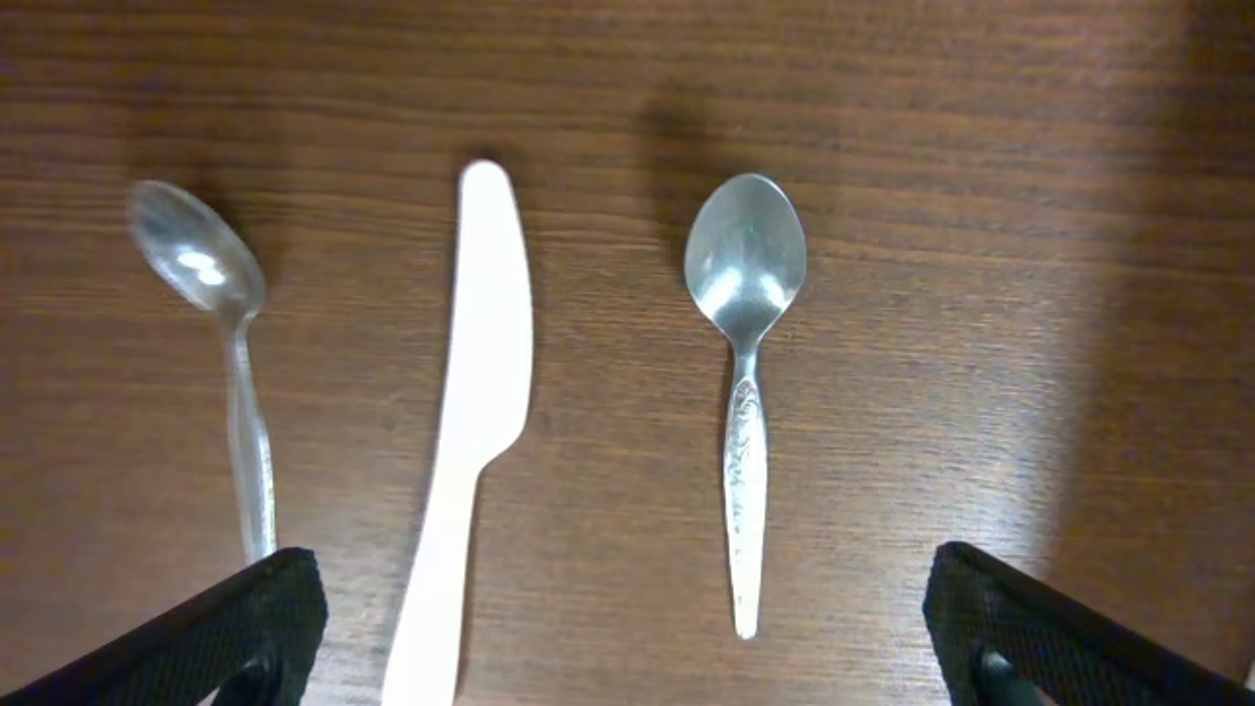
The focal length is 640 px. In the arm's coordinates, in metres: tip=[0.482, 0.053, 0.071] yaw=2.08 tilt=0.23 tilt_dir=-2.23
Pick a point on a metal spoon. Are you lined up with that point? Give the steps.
Metal spoon: pixel (748, 242)
Going straight down, the gripper lands at: (651, 411)
Offset right in the image ≈ 0.021 m
Offset up in the image ≈ 0.046 m
Image right, in the arm's axes = (cos(yaw), sin(yaw)) = (cos(2.08), sin(2.08)) = (-0.487, 0.873)
Image up, in the arm's axes = (-sin(yaw), cos(yaw)) = (-0.873, -0.487)
Move = offset right × image right + offset up × image up = 0.021 × (-0.487, 0.873) + 0.046 × (-0.873, -0.487) = (-0.050, -0.004) m
Goal = tip + move = (0.482, 0.053) + (-0.050, -0.004) = (0.432, 0.049) m
Distance to move = √((-0.050)² + (-0.004)²) = 0.050 m
Lined up (within 0.02 m)? 0.050 ≥ 0.02, so no
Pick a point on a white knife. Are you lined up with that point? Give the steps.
White knife: pixel (491, 332)
Going straight down, the gripper lands at: (651, 411)
Offset right in the image ≈ -0.042 m
Offset up in the image ≈ 0.021 m
Image right, in the arm's axes = (cos(yaw), sin(yaw)) = (cos(2.08), sin(2.08)) = (-0.487, 0.873)
Image up, in the arm's axes = (-sin(yaw), cos(yaw)) = (-0.873, -0.487)
Move = offset right × image right + offset up × image up = -0.042 × (-0.487, 0.873) + 0.021 × (-0.873, -0.487) = (0.002, -0.047) m
Goal = tip + move = (0.482, 0.053) + (0.002, -0.047) = (0.484, 0.006) m
Distance to move = √(0.002² + (-0.047)²) = 0.047 m
Lined up (within 0.02 m)? 0.047 ≥ 0.02, so no
